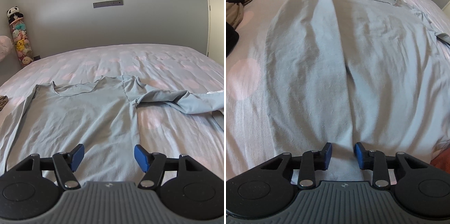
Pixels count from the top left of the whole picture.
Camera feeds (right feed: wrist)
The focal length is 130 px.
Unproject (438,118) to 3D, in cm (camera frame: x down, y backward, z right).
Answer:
(1.2, -19.6, 19.8)

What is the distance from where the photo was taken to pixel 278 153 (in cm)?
14.1

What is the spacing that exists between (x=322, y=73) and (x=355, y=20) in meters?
0.16

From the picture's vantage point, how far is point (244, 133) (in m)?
0.14

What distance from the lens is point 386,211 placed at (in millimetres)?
39

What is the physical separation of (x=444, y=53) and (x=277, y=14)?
495 millimetres

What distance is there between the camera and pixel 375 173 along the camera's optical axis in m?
0.07

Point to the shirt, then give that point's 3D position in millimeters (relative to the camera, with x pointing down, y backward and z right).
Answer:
[387,77], at (-56, -194, 80)

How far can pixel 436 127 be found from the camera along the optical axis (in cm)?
18.9

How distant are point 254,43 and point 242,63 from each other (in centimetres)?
4.5

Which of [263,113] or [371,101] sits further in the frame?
[371,101]

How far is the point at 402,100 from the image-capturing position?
19.0 centimetres

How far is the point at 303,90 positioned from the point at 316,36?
0.331 ft

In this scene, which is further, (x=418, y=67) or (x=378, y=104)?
(x=418, y=67)

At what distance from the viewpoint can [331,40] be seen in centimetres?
18.4

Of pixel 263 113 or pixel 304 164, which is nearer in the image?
pixel 304 164

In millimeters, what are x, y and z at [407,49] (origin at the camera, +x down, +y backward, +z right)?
(-138, -227, 150)

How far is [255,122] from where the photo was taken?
14.6cm
